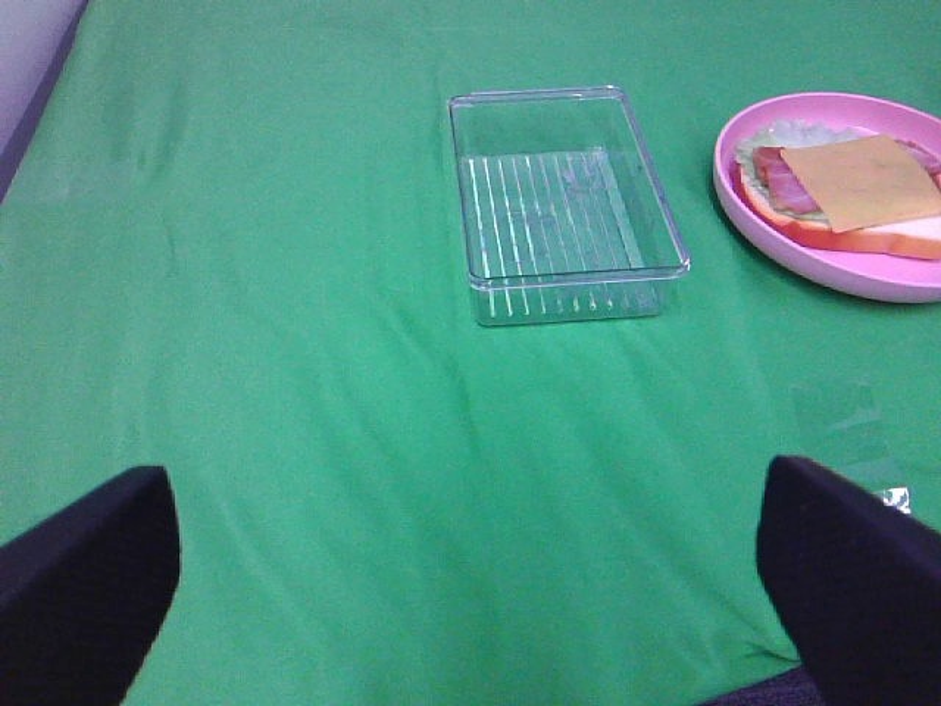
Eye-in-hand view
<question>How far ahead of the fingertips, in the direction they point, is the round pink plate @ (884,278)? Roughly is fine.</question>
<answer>33 cm</answer>
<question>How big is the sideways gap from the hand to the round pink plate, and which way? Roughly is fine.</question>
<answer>right 26 cm</answer>
